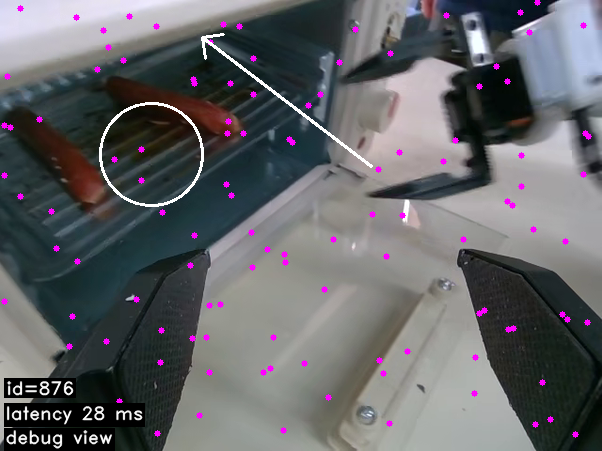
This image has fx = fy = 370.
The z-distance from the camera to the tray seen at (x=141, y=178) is 9.2 inches.
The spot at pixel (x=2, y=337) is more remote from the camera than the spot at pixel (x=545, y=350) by 3.5 inches.
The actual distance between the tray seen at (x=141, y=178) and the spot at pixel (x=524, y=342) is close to 8.7 inches.
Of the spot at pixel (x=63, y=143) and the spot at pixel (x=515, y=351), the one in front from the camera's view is the spot at pixel (x=515, y=351).
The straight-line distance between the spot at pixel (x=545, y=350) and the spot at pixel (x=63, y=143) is 10.7 inches.
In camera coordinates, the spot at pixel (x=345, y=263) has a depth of 11.5 inches.
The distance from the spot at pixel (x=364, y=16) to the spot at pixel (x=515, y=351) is 9.1 inches.
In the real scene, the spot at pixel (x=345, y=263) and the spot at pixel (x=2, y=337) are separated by 8.4 inches, point to point.
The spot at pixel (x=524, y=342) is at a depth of 2.9 inches.
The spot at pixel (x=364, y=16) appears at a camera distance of 9.4 inches.
